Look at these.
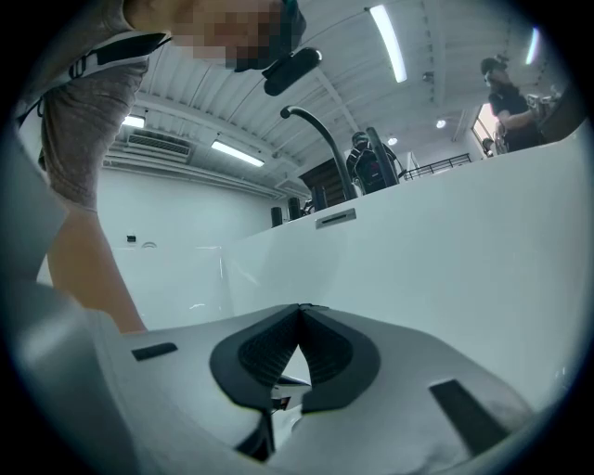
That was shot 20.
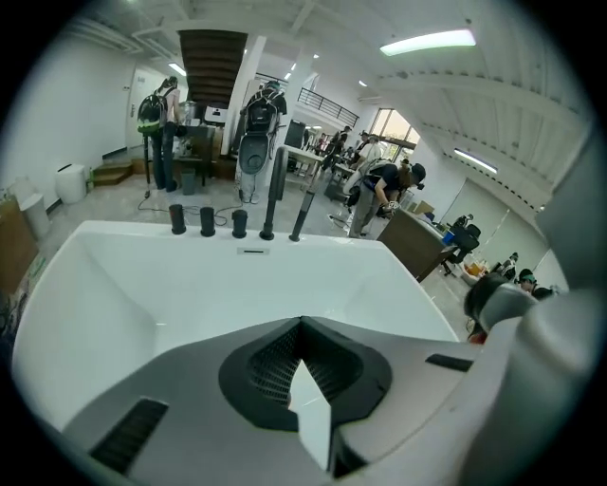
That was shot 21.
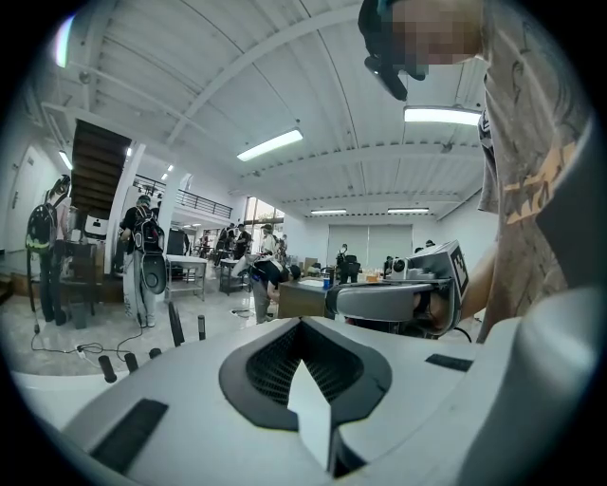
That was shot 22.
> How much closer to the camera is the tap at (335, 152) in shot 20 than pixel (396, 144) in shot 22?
1.36 m
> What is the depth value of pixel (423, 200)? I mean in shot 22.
3.01 m
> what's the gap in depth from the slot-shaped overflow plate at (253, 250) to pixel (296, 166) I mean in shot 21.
2.51 m
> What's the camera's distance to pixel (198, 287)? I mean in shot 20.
0.62 m
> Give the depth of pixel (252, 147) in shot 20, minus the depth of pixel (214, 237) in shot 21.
2.29 m
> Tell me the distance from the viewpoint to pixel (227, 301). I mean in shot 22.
2.53 m
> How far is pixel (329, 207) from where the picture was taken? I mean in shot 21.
2.73 m
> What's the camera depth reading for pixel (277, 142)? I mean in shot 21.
2.10 m
